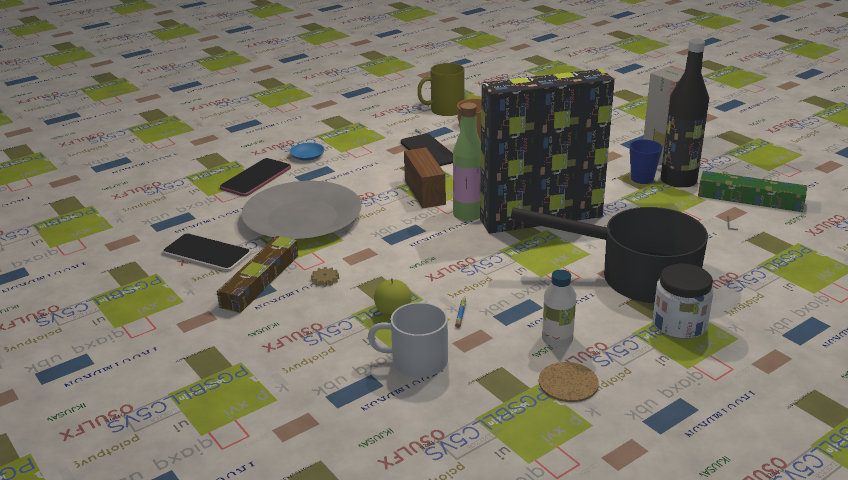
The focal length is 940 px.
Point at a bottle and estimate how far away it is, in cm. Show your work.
Location: (559, 310)
Opposite edges: (543, 307), (575, 308)
Apparent span = √((575 − 543)² + (308 − 307)²) = 32 px
True span ≈ 5.0 cm
Depth = focal length × true span / apparent span = 940 × 5.0 / 32 = 146.9 cm
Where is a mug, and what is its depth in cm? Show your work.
Location: (445, 88)
Opposite edges: (441, 64), (441, 115)
Apparent span = 115 − 64 = 51 px
True span ≈ 13.0 cm
Depth = focal length × true span / apparent span = 940 × 13.0 / 51 = 239.6 cm
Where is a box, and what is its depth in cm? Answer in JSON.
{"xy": [257, 274], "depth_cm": 164.1}
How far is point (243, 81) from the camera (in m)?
2.523
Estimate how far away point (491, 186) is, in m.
1.761
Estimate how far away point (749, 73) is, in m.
2.496
